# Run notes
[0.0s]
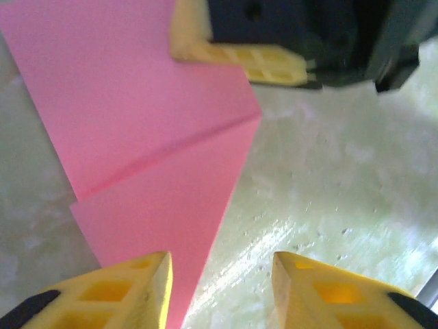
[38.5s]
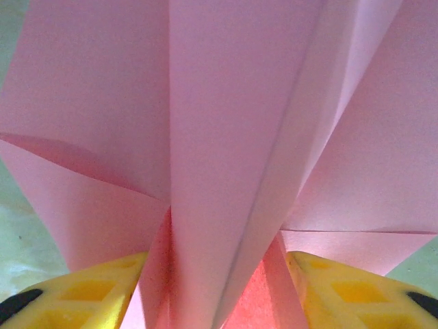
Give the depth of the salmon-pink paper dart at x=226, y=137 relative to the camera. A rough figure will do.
roughly 84 mm
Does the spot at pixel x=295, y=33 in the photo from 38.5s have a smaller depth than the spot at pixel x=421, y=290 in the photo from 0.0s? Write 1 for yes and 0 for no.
1
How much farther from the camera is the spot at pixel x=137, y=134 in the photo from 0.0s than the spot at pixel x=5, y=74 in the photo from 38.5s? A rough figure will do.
57 mm
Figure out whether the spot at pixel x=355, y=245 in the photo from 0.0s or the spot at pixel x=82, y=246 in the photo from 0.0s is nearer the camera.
the spot at pixel x=82, y=246 in the photo from 0.0s
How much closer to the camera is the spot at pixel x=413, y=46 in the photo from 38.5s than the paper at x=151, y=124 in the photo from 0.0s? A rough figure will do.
59 mm
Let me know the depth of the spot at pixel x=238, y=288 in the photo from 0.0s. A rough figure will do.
roughly 156 mm
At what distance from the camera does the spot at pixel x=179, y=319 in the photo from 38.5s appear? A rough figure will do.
roughly 98 mm
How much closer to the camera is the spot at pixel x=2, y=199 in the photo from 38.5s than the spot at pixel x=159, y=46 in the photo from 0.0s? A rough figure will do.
44 mm
